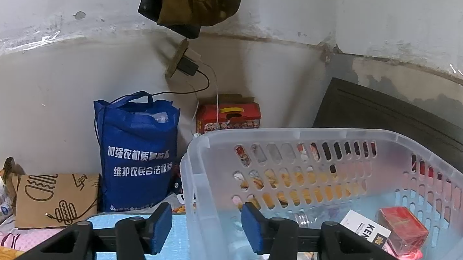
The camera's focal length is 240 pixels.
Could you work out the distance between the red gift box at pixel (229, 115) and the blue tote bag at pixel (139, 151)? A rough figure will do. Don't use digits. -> thirty-eight centimetres
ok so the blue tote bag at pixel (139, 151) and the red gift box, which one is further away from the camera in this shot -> the red gift box
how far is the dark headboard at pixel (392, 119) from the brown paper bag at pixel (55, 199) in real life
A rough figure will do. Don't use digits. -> one hundred thirty-two centimetres
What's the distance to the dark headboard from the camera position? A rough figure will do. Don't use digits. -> seventy-nine centimetres
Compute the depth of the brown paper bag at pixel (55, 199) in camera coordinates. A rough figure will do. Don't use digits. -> sixty-six centimetres
